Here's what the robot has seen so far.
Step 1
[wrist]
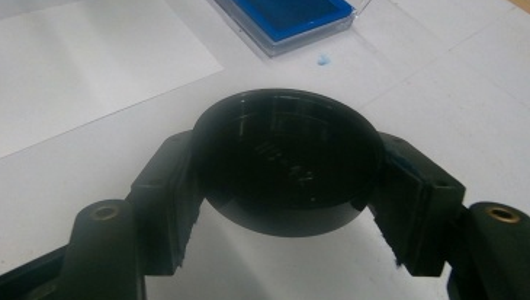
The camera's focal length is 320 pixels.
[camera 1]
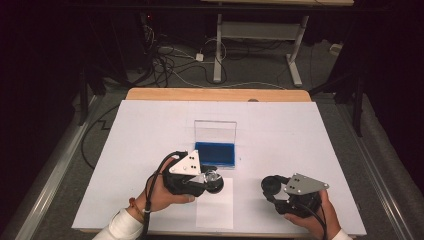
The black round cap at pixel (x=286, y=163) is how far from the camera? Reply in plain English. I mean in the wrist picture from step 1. Along the camera's viewing axis, the black round cap at pixel (x=286, y=163) is 8.7cm out.
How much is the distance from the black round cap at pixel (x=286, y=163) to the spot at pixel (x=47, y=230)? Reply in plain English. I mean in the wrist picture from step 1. The straight-line distance between the black round cap at pixel (x=286, y=163) and the spot at pixel (x=47, y=230) is 12.0cm.
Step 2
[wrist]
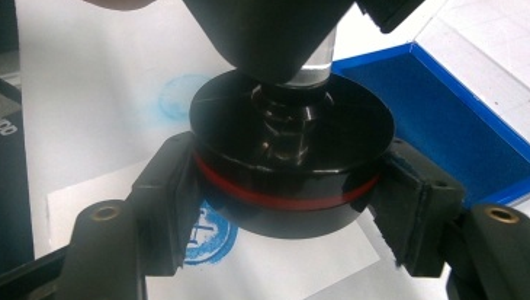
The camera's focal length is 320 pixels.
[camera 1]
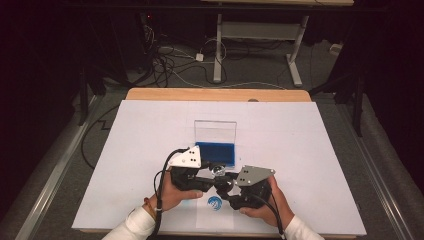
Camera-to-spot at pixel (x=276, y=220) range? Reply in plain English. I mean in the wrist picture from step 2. Looking through the camera, the spot at pixel (x=276, y=220) is about 7.9cm away.
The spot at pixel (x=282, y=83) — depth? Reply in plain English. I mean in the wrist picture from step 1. Along the camera's viewing axis, the spot at pixel (x=282, y=83) is 21.5cm out.
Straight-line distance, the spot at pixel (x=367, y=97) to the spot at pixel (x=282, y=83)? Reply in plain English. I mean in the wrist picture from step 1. The actual distance between the spot at pixel (x=367, y=97) and the spot at pixel (x=282, y=83) is close to 6.2cm.
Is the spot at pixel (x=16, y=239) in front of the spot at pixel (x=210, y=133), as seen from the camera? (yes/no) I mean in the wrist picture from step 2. no
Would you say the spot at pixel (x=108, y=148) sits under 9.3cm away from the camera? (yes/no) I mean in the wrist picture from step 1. no
